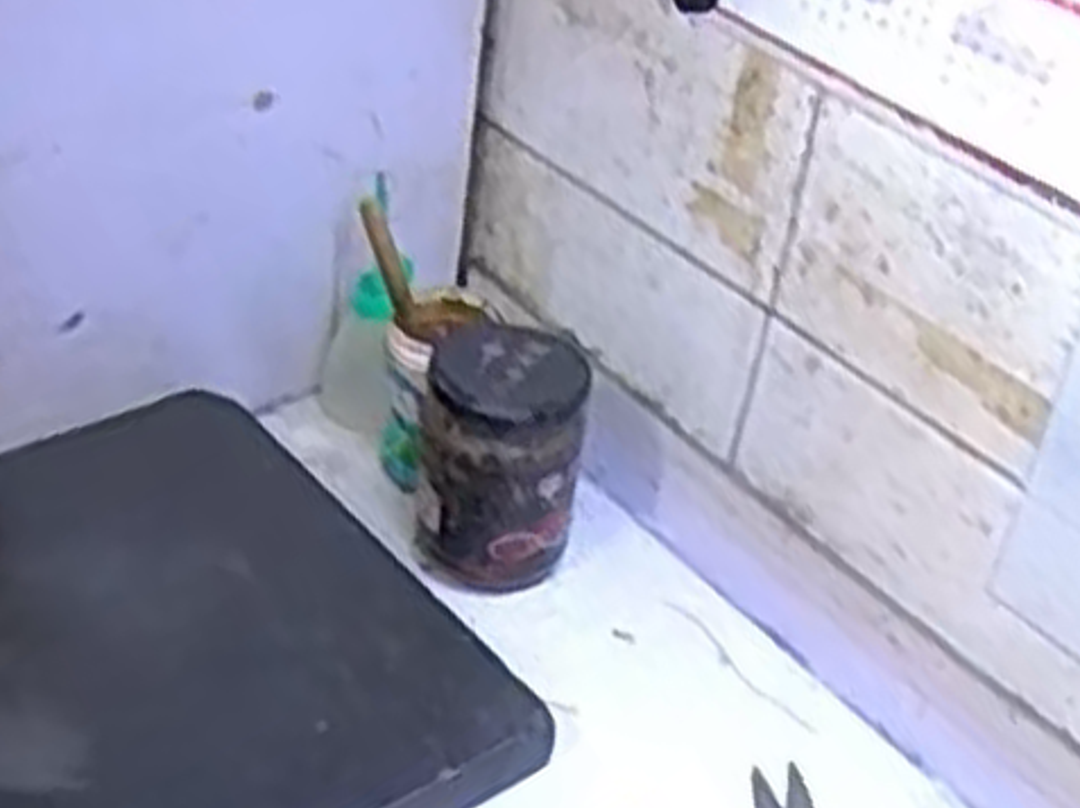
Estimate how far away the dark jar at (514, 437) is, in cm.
67.8
